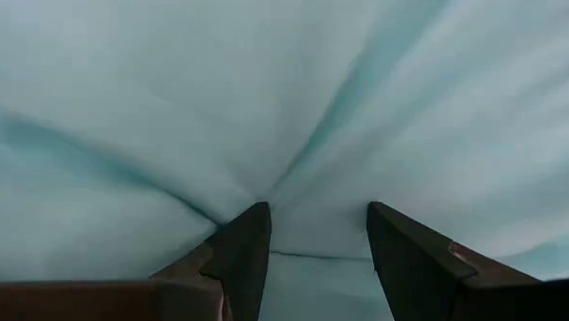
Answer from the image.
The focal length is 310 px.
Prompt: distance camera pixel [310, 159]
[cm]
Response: 10.7 centimetres

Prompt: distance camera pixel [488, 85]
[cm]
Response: 11.9 centimetres

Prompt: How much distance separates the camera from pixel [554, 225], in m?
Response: 0.128 metres

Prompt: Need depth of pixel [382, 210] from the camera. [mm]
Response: 96 millimetres

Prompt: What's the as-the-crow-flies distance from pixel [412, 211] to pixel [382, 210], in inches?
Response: 1.1 inches

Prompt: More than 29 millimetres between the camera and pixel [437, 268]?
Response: Yes

